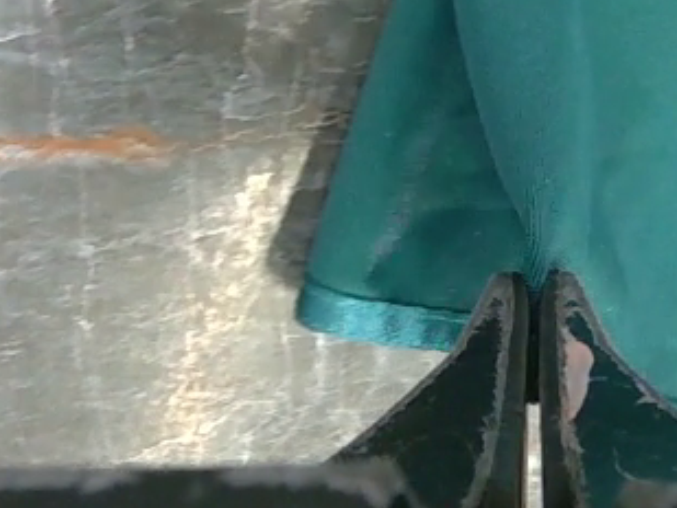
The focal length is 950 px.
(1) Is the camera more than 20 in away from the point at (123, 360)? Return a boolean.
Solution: false
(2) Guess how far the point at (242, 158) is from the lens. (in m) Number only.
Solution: 0.189
